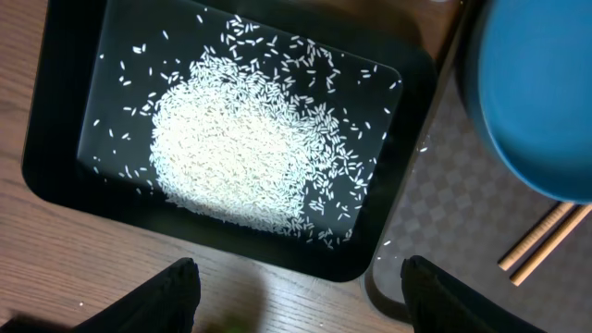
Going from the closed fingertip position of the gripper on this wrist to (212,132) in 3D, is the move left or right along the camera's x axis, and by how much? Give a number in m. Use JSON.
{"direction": "left", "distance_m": 0.071}

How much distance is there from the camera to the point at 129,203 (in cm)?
25.4

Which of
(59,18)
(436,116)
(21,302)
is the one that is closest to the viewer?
(59,18)

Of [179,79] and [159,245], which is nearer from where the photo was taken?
[179,79]

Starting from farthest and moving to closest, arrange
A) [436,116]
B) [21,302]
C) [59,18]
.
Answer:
1. [21,302]
2. [436,116]
3. [59,18]

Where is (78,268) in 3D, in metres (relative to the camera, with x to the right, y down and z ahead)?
(-0.205, 0.095, 0.277)

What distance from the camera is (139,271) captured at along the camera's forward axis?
27.9cm

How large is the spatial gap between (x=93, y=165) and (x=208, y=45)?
0.469ft

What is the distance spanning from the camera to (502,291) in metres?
0.285

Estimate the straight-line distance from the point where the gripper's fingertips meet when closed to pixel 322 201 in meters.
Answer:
0.172

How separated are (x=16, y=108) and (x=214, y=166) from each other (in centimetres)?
17.4

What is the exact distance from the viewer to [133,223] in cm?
23.2

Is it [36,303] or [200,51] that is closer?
[200,51]

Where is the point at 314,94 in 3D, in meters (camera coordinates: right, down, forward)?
(0.014, -0.060, 0.251)

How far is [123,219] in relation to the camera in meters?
0.231

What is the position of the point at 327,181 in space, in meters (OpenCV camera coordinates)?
(0.026, 0.013, 0.263)

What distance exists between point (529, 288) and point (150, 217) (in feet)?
1.160

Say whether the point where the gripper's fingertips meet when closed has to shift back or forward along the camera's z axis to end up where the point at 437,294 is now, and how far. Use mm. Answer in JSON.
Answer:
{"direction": "back", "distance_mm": 27}

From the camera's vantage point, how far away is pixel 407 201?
10.59 inches

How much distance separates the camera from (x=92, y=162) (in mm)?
258

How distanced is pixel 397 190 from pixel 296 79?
122 mm

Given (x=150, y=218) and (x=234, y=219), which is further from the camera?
(x=234, y=219)

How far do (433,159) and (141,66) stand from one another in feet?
0.853

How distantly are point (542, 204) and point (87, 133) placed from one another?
0.408 m

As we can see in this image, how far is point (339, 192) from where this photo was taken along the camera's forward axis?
0.870ft

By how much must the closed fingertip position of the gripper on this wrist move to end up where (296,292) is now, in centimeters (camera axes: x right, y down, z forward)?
(-0.1, 8.6, 19.0)

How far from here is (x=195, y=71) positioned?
24.6 cm
